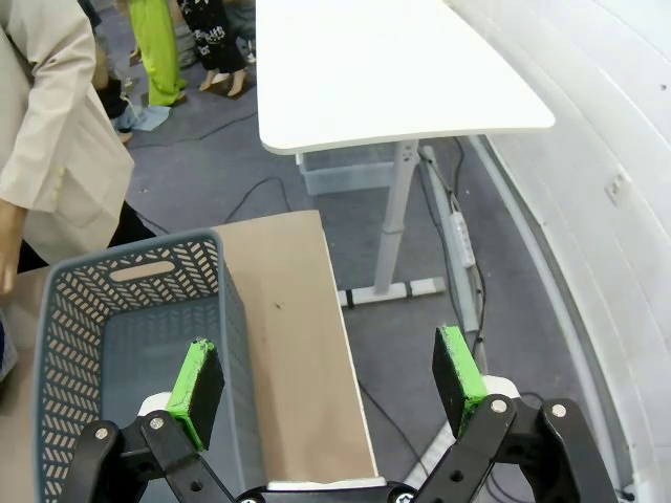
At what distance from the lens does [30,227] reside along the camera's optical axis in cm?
49.1

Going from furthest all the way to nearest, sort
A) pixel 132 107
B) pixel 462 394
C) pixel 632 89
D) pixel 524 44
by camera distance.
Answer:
pixel 132 107
pixel 524 44
pixel 632 89
pixel 462 394

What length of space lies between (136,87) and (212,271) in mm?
2597

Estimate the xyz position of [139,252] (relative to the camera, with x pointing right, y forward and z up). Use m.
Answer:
(-0.206, 0.367, 0.008)

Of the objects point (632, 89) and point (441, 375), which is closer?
point (441, 375)

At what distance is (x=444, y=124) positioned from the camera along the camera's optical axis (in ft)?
2.056

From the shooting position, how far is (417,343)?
132.9cm

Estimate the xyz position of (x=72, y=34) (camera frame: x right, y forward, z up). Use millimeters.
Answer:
(-359, 364, 307)

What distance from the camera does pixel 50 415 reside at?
0.946 ft

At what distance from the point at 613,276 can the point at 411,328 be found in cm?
75.9

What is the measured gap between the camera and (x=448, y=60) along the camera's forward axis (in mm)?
748

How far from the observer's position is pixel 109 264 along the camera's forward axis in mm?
371

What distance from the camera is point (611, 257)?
1.053m

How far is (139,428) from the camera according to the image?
89mm

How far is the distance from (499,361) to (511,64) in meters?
1.241

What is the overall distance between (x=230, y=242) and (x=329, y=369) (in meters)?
0.221

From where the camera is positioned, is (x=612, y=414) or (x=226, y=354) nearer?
(x=226, y=354)

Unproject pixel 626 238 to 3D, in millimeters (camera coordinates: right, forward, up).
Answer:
(927, 970, 67)

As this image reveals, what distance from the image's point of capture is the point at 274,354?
0.427m

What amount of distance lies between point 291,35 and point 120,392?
860 millimetres

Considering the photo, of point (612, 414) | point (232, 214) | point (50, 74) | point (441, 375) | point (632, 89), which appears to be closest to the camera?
point (441, 375)

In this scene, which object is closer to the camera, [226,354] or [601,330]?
[226,354]

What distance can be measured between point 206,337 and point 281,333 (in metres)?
0.092
